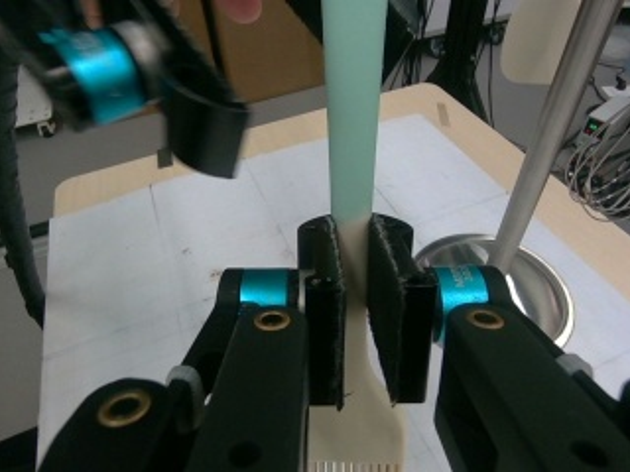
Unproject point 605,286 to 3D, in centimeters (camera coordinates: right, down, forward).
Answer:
(26.7, 4.6, 39.6)

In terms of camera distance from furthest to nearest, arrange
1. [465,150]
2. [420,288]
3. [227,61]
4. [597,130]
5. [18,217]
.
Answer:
[227,61] > [597,130] > [465,150] > [18,217] > [420,288]

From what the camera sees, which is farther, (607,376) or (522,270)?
(522,270)

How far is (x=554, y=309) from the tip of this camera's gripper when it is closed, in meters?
0.336

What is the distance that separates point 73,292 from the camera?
423 mm

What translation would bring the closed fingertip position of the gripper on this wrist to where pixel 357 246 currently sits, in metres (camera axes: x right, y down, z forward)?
(0.002, -0.004, -0.023)

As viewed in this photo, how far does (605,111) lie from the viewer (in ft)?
4.755

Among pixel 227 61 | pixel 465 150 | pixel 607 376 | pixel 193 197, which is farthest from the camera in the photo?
pixel 227 61

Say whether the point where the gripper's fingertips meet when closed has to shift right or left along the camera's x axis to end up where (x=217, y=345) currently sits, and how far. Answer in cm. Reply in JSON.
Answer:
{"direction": "left", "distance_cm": 2.4}

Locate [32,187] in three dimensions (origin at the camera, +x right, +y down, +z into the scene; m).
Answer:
(-1.019, -0.174, 1.515)

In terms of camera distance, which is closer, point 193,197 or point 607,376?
point 607,376

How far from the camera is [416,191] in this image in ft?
1.628

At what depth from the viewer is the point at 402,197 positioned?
1.614 ft

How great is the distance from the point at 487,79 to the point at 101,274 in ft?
6.334

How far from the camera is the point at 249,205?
0.495 meters

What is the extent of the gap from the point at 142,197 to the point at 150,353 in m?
0.218

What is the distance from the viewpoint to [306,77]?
6.248ft

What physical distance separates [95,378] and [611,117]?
5.462 feet

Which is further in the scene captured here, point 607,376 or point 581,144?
point 581,144

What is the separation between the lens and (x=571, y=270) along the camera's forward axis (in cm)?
41.1

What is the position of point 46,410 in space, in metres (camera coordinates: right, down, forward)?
(-0.218, 0.142, 0.342)

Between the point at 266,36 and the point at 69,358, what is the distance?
161.0cm

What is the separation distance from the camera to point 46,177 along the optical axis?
155.7 cm

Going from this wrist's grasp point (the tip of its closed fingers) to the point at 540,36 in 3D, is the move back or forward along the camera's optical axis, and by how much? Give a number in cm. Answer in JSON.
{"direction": "forward", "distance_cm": 17.0}

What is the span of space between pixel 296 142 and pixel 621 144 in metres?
1.389

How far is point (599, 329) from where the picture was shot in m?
0.367

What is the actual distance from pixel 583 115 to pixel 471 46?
68.0cm
